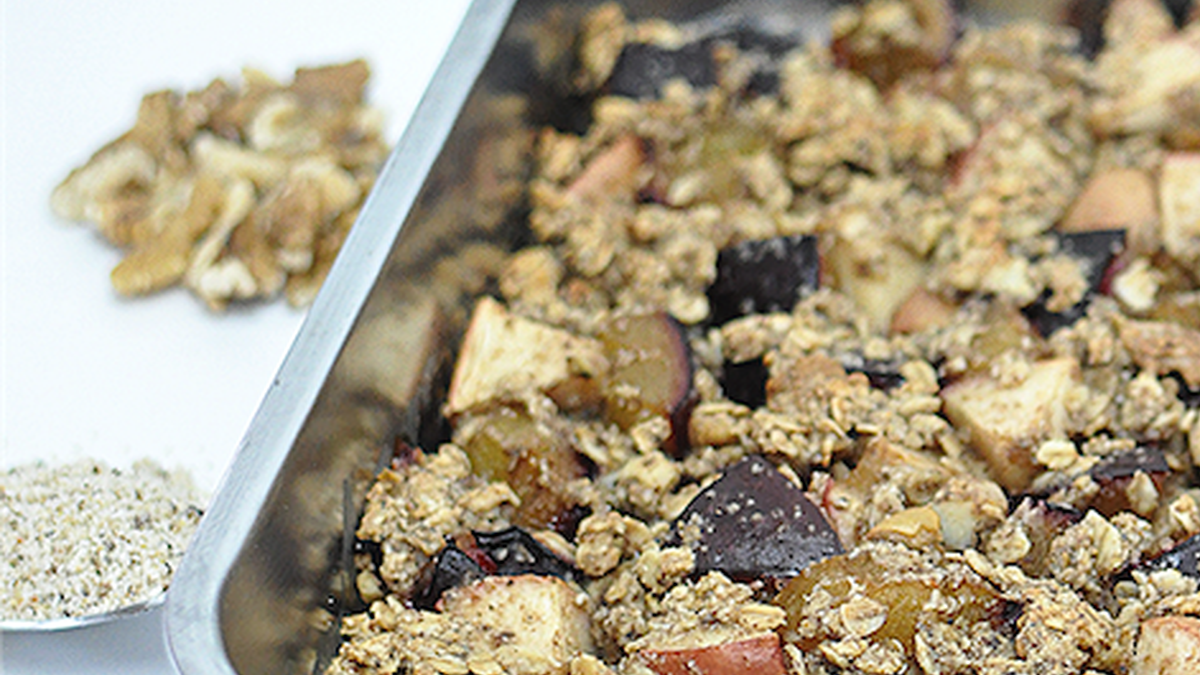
[request] Which one's nearer, the point at (742, 505) or the cooked plum piece located at (699, 62)?
[reply] point at (742, 505)
[request] what depth is the point at (312, 151) at
Use cm.
[reply] 64.9
[request] What's the camera's distance to the point at (686, 271) (cm)?
[reply] 59.0
